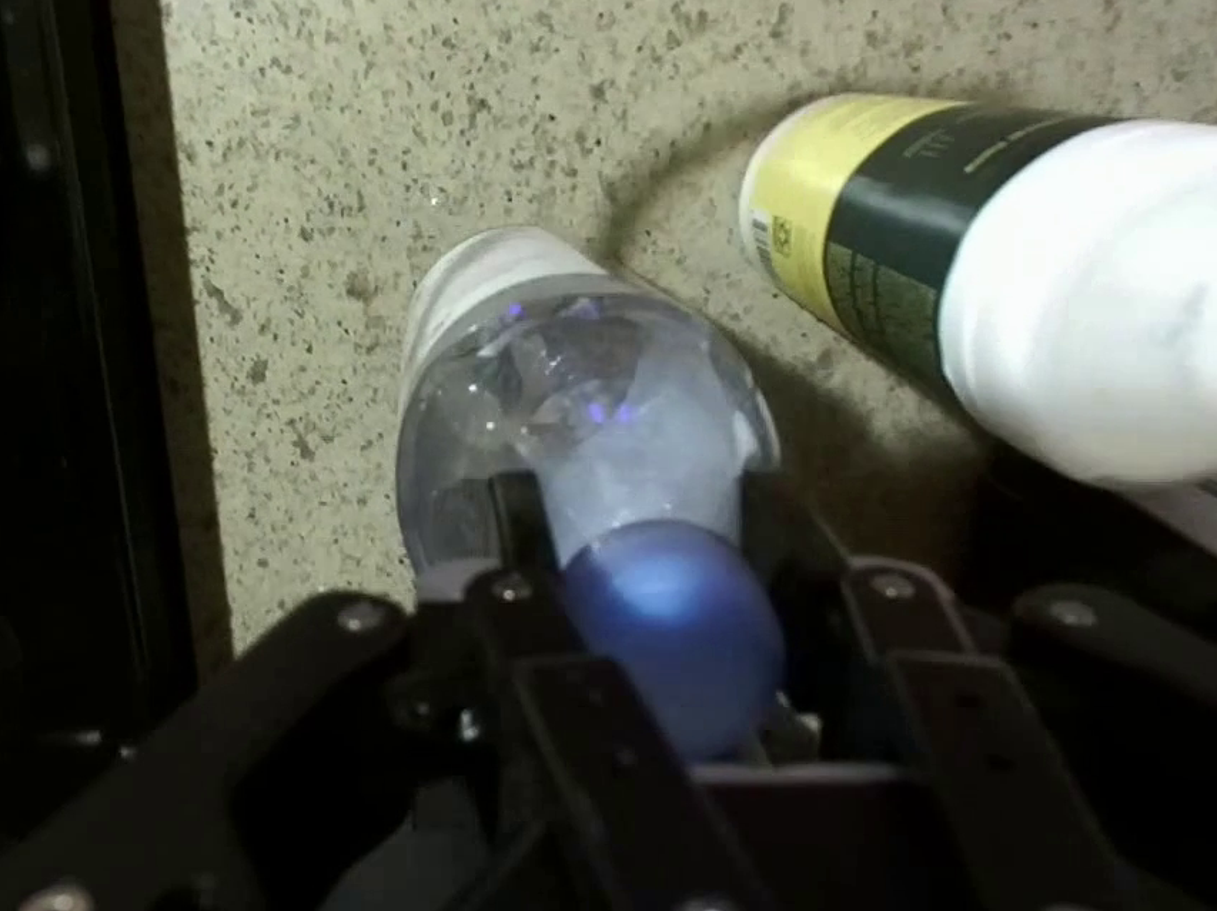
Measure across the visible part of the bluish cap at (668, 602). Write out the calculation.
True size ≈ 3.3 cm
Endpoints: (609, 533), (766, 718)
Size in pixels = √((766 - 609)² + (718 - 533)²) = 243 px
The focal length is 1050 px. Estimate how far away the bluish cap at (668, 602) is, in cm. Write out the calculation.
Distance = focal length · true size / size in pixels = 1050 · 3.3 / 243 = 14.3 cm
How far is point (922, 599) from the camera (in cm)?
12.6
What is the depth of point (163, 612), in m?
0.441
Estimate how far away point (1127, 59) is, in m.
0.416
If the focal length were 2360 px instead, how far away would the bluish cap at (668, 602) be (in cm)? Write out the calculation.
Distance = focal length · true size / size in pixels = 2360 · 3.3 / 243 = 32.0 cm
